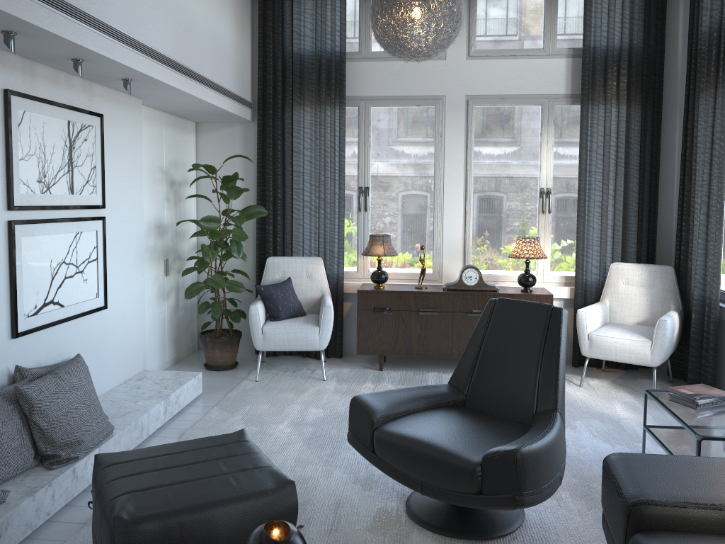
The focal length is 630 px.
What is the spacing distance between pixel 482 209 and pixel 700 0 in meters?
2.04

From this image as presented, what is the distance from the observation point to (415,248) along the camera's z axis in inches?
198

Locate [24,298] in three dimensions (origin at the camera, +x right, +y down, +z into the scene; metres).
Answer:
(-1.53, 0.23, 2.84)

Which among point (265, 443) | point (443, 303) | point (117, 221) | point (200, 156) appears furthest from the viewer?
point (200, 156)

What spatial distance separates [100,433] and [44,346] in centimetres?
54

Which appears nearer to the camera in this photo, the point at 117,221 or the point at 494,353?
the point at 494,353

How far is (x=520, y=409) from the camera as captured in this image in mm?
2637

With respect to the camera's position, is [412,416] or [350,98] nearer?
[412,416]

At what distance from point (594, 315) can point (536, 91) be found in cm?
176

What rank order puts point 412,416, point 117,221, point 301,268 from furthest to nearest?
point 301,268
point 117,221
point 412,416

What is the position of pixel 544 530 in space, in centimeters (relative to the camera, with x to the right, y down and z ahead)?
(70, 109, 240)

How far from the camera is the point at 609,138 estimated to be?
4.65 meters

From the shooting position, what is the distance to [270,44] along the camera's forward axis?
489 centimetres

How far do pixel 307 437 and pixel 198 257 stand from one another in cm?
200

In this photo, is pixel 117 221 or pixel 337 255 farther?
pixel 337 255

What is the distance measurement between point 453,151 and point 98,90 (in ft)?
8.59

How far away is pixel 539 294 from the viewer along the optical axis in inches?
175

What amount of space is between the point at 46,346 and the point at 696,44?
14.6 ft

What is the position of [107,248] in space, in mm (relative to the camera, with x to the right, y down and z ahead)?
(-1458, 12, 3584)

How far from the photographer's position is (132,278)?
153 inches

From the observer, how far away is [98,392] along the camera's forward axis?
351 cm

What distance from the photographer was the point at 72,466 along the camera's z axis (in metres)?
2.59

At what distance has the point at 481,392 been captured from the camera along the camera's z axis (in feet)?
9.11
